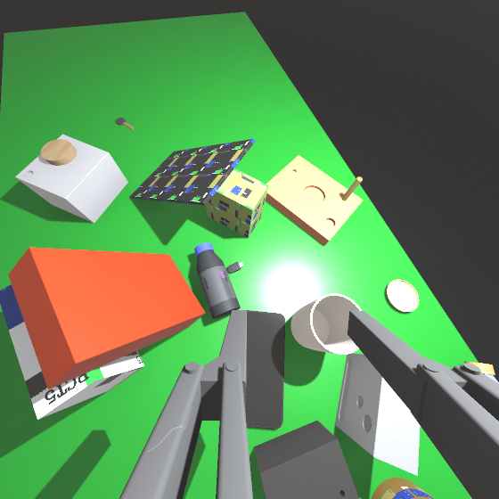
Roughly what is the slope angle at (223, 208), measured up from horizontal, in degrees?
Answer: Approximately 90°
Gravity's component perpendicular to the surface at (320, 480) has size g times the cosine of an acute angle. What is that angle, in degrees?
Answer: Approximately 0°
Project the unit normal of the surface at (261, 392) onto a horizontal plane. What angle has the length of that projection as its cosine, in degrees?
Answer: Approximately 90°
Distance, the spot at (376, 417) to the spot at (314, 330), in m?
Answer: Approximately 0.110 m
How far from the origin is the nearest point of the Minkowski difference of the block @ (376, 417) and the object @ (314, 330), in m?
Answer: Approximately 0.033 m
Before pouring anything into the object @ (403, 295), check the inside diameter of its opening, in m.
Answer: Approximately 0.054 m
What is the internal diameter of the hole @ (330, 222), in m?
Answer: Approximately 0.019 m
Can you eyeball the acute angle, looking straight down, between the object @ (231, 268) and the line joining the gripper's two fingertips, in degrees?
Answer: Approximately 28°
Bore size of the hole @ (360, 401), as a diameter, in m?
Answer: Approximately 0.014 m
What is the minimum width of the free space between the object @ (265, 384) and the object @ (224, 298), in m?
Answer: Approximately 0.007 m
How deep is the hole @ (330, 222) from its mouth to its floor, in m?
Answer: Approximately 0.006 m
